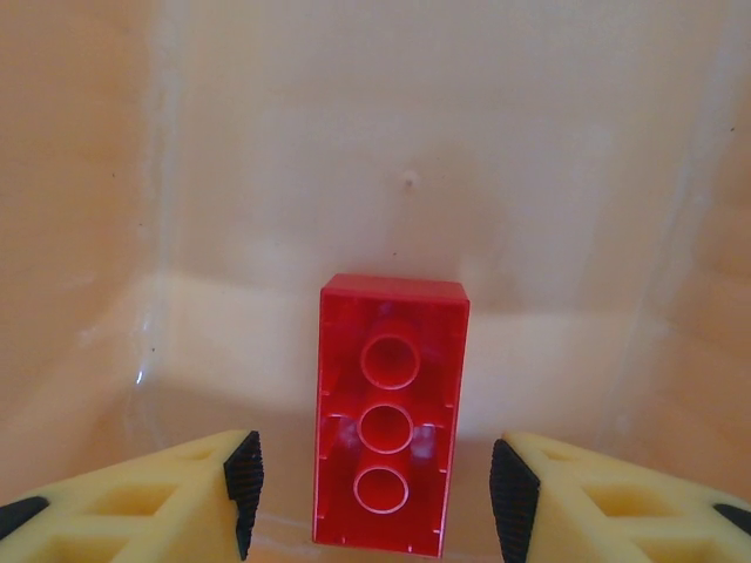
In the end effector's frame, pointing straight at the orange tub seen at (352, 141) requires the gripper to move up.
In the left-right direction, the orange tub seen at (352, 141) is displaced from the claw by 0.6 cm to the left.
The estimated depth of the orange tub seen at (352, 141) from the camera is 11.3 cm.
